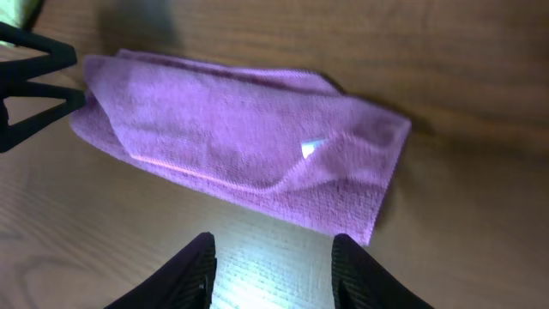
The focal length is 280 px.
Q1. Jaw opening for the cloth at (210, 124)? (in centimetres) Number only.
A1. 11

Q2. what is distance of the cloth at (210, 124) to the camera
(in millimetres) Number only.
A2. 234

